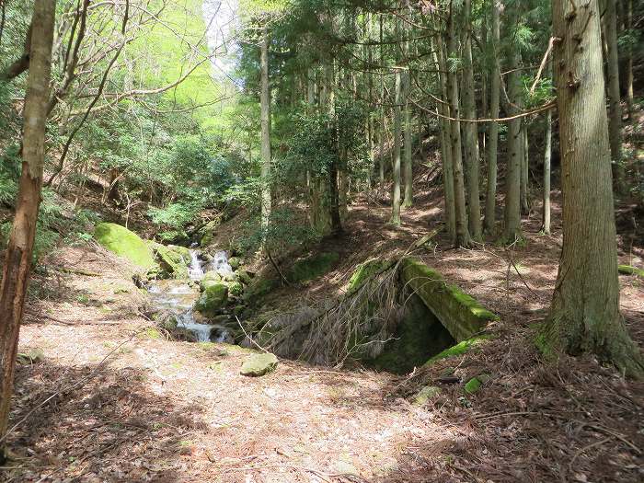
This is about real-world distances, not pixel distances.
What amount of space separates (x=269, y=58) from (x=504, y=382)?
1658 centimetres

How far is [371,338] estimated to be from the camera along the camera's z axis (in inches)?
222

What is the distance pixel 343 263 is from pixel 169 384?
660 centimetres

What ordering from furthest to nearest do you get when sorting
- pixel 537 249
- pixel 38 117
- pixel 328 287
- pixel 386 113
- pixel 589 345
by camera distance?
pixel 386 113 → pixel 328 287 → pixel 537 249 → pixel 589 345 → pixel 38 117

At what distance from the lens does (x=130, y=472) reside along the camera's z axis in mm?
2389

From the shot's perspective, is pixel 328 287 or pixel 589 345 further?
pixel 328 287

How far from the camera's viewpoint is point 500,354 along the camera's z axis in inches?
135

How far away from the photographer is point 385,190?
1897 centimetres

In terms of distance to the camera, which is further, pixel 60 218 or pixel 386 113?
pixel 386 113

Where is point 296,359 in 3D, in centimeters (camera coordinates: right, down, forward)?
(-40, 187, 570)

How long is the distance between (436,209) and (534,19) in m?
6.67

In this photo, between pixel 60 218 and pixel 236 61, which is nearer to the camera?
pixel 60 218

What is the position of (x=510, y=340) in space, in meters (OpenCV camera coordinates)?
(1.88, 0.99, 3.58)

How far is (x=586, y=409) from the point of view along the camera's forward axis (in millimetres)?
2592

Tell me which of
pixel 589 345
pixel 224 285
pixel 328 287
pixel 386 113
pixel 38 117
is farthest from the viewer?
pixel 386 113

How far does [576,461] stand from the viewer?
7.26ft

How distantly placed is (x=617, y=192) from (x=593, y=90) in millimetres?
8704

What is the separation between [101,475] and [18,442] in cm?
82

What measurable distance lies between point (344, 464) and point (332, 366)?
261 cm

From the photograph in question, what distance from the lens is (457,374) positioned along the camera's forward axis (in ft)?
11.1

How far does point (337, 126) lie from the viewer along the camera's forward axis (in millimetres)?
10172

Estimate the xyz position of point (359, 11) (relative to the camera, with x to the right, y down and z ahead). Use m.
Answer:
(0.73, -4.50, 7.02)

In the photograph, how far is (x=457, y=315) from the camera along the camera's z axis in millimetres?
4695
